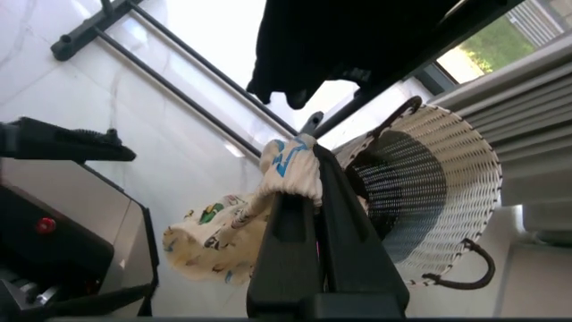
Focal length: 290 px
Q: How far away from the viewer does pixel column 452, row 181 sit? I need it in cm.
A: About 82.4 cm.
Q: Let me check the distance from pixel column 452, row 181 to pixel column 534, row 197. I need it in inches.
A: About 23.4 in.
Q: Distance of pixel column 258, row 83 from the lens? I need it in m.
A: About 0.590 m.
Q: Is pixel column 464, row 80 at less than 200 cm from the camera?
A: Yes.
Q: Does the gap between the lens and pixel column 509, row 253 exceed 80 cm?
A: Yes.
